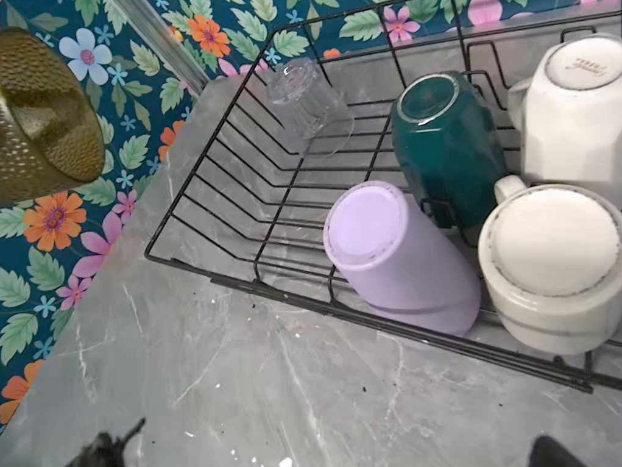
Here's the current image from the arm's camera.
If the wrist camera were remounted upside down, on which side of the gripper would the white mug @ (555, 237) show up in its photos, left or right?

Left.

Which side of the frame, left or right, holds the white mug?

Right.

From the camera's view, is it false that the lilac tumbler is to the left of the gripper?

Yes.

